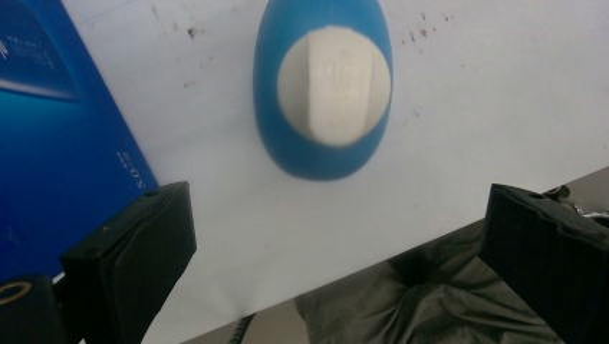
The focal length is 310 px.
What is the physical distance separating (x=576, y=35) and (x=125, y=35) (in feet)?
1.275

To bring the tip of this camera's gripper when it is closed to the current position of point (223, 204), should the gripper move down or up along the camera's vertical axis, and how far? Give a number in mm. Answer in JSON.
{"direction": "down", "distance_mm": 22}

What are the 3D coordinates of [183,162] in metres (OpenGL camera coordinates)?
(-0.108, 0.009, -0.276)

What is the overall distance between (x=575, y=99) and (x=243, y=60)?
30.4 centimetres

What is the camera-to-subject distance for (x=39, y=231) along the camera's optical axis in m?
0.152

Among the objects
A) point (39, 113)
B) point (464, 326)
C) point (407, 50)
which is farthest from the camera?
point (464, 326)

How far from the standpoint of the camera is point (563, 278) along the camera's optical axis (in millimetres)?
68

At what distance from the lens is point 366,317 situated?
0.434 metres

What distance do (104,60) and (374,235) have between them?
0.282 meters

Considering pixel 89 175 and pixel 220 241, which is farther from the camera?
pixel 220 241

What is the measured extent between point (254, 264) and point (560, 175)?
0.307m

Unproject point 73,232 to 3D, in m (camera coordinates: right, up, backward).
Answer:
(-0.127, -0.034, -0.171)

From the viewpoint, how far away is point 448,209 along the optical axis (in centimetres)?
29.8

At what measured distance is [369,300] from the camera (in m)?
0.445

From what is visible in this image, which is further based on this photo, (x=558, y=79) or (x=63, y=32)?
(x=558, y=79)

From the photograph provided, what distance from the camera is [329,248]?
0.980ft

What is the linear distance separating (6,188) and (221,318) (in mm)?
221

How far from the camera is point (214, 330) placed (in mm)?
313

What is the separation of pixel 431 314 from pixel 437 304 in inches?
0.66

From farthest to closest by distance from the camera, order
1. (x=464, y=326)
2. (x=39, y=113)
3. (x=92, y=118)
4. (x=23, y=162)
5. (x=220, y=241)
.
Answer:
(x=464, y=326) > (x=220, y=241) > (x=92, y=118) > (x=39, y=113) > (x=23, y=162)

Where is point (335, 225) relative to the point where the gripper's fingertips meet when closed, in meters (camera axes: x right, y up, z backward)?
(0.019, -0.043, -0.181)

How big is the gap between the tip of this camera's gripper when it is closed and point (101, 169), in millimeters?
178

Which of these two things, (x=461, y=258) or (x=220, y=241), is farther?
(x=461, y=258)

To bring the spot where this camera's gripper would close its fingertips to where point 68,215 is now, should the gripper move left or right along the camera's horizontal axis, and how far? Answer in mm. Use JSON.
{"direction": "left", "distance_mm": 141}

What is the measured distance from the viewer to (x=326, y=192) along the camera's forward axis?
0.945 feet

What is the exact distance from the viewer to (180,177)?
0.913 feet

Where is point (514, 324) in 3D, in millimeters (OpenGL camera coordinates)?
(289, -210, -425)
